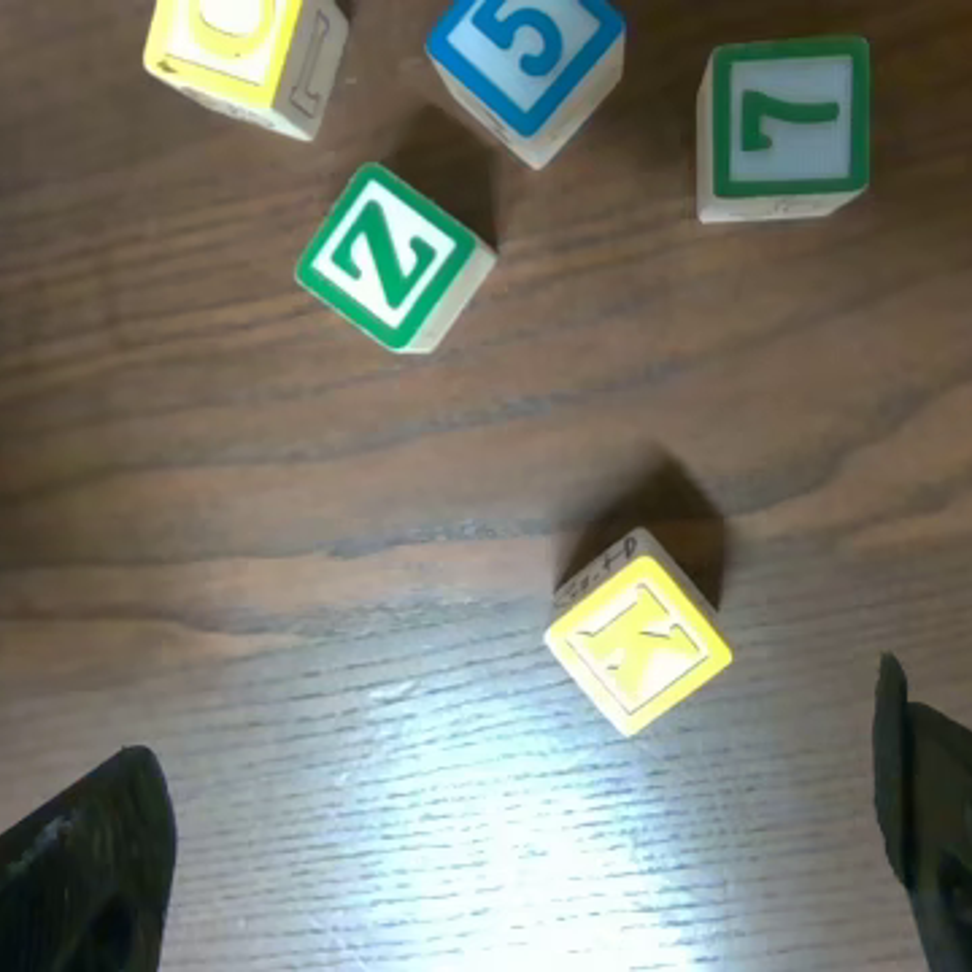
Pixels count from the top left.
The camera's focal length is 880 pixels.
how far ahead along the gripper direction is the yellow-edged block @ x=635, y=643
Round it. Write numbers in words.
Nine centimetres.
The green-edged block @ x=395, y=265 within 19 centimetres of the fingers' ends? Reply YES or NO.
YES.
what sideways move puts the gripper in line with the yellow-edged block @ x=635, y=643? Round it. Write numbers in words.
Right three centimetres.
